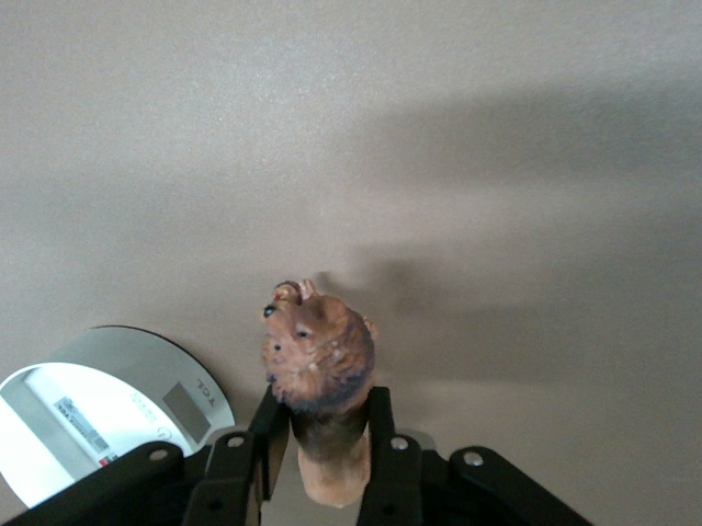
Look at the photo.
Input: Who's farther from the camera here, the lion statue @ column 319, row 361 or the counter @ column 461, row 141?
Output: The counter.
Input: Set the gripper width for the lion statue @ column 319, row 361: how wide is it, in cm?
Output: About 3.1 centimeters.
